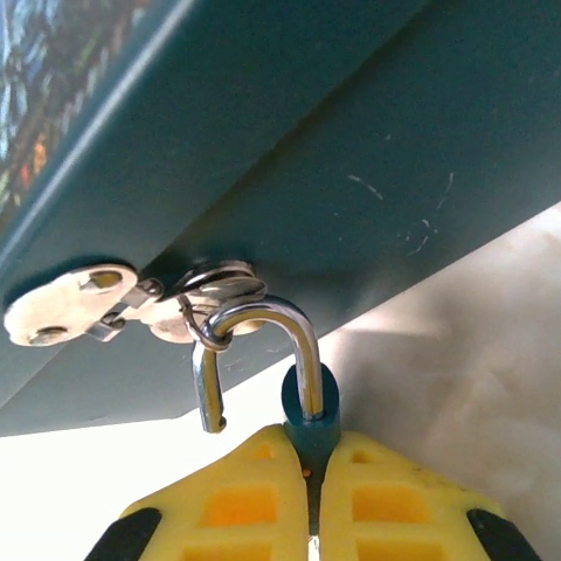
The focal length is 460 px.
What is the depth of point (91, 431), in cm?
18.7
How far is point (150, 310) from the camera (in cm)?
7.1
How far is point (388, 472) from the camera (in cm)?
7.4
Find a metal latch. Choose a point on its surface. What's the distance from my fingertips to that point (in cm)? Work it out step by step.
Where the fingertips would meet: at (317, 459), depth ≈ 9.3 cm
Metal latch: at (92, 300), depth ≈ 5.8 cm
Forward = object depth − fingertip depth = 5.8 − 9.3 = -3.5 cm
Right of the fingertips ≈ -2.9 cm
Down from the fingertips ≈ -3.3 cm
Total distance = √(forward² + right² + down²) = √((-3.5)² + (-2.9)² + (-3.3)²) = 5.6 cm
